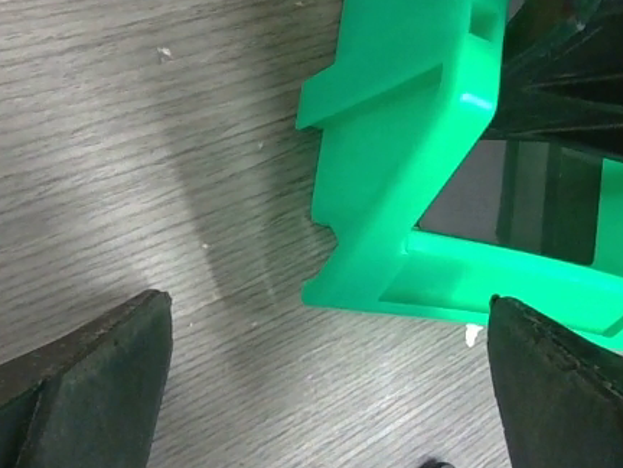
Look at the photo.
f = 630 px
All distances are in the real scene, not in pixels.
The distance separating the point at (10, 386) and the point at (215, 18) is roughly 11.9 cm.
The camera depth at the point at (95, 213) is 15.9 cm.
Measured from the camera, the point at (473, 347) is 20.9 cm away.
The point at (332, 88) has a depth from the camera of 16.6 cm.
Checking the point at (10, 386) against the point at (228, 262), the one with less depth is the point at (10, 386).
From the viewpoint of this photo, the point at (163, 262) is 16.5 cm away.
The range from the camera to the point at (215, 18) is 17.5 cm.
